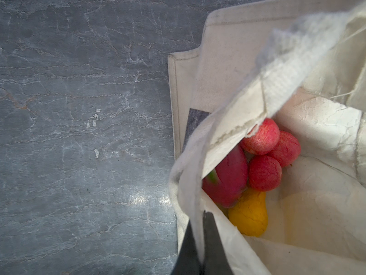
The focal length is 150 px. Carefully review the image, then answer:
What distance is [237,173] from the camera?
217 mm

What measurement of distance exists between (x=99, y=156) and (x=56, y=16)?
0.216 metres

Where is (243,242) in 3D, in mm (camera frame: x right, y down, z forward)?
(43, 68, 105)

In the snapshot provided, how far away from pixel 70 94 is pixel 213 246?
30.4 cm

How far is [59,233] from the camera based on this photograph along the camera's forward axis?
0.290 meters

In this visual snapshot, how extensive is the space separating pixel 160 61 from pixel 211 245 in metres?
0.275

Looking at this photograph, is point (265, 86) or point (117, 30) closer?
point (265, 86)

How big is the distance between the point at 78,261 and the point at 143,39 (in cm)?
38.0

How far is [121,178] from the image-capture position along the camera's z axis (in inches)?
11.39

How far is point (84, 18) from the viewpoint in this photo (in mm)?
264

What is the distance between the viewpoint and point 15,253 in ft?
0.944

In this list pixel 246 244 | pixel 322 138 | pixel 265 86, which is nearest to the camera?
pixel 265 86

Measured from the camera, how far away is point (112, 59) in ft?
0.890

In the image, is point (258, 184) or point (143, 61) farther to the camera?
point (143, 61)

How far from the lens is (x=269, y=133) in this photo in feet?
0.709

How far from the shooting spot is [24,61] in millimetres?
264

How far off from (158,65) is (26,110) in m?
0.219

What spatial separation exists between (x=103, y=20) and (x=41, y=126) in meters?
0.190

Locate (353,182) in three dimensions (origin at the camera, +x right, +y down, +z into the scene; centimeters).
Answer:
(25.2, 6.2, 20.4)

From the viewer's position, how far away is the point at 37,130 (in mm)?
273

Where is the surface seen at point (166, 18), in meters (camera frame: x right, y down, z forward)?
(-0.027, -0.195, 0.271)

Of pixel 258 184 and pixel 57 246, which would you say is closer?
pixel 258 184

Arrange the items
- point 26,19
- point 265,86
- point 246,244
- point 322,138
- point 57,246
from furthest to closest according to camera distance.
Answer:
point 57,246, point 26,19, point 322,138, point 246,244, point 265,86
